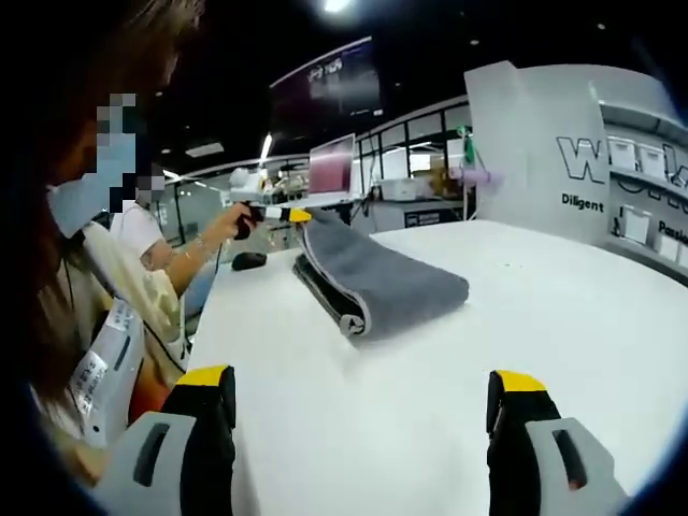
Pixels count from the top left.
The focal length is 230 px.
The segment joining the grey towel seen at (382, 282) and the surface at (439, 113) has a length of 4358 mm.
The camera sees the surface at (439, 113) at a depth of 3250 mm.
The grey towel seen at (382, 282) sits 305 mm from the camera.
